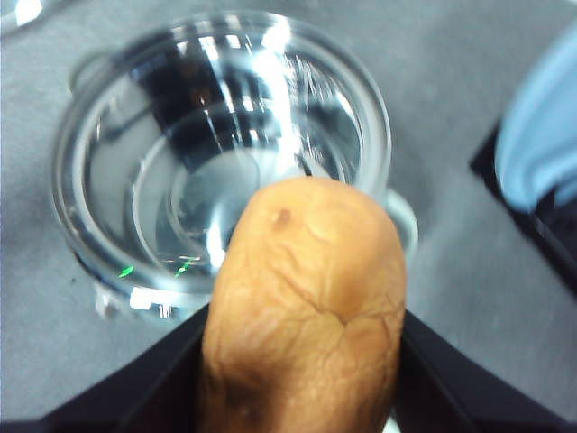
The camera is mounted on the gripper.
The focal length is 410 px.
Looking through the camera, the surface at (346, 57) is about 31 cm away.
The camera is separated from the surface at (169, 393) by 8 cm.
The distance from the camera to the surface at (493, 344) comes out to 35 cm.
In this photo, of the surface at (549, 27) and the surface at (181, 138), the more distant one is the surface at (549, 27).
